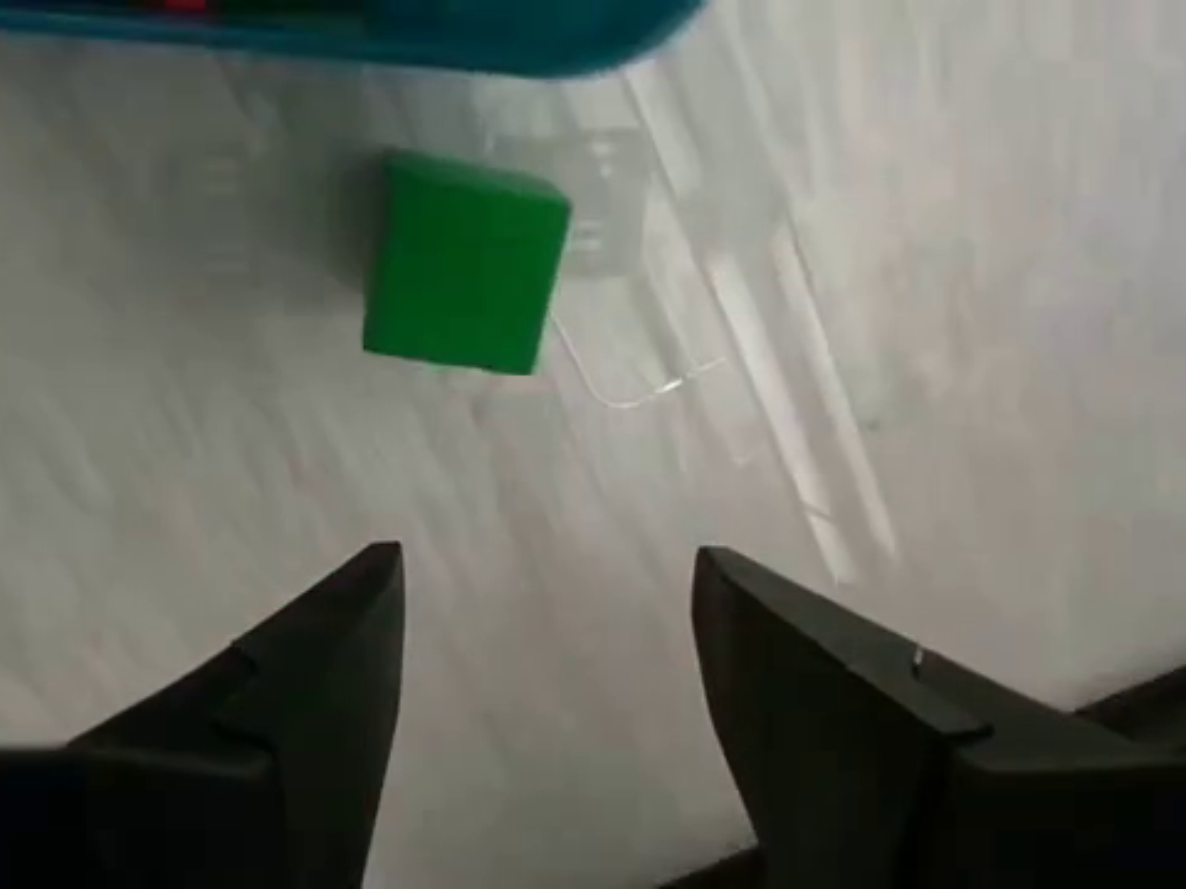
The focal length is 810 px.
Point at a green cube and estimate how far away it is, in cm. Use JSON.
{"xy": [463, 260], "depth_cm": 13.4}
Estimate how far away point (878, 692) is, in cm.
6.9
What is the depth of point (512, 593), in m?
0.205
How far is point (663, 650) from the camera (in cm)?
21.9
